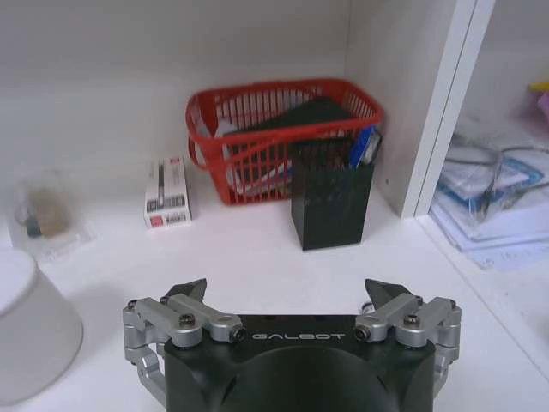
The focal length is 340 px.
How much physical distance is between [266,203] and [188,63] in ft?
0.80

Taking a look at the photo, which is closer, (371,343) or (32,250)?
(371,343)

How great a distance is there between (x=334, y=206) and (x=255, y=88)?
10.55 inches

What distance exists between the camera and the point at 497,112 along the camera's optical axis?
637mm

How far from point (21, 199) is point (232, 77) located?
35.6 centimetres

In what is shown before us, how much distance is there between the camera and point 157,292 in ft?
1.14

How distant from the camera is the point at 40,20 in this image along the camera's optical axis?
1.433 ft

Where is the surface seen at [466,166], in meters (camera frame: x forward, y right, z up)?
(0.434, 0.254, 0.055)

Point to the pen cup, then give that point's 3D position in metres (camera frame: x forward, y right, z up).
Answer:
(332, 194), at (0.347, 0.064, 0.015)

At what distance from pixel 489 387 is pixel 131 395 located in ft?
0.95

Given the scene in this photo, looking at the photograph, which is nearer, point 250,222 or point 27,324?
point 27,324

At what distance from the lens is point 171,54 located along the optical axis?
489 mm

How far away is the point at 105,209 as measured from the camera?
1.507 ft

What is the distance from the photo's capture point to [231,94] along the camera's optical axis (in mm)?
526

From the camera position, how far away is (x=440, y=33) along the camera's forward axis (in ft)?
1.04

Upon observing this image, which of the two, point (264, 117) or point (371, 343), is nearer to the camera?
point (371, 343)

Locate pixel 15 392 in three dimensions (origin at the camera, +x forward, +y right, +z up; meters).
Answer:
(0.266, -0.203, -0.146)

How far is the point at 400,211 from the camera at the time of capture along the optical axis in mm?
433
